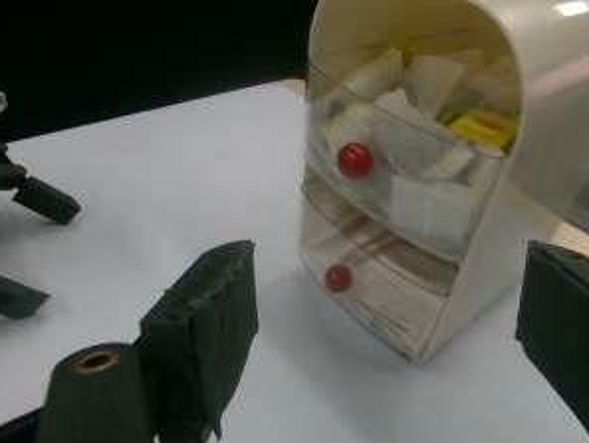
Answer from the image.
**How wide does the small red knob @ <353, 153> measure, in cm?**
1.7 centimeters

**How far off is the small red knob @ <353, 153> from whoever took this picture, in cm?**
21.0 centimeters

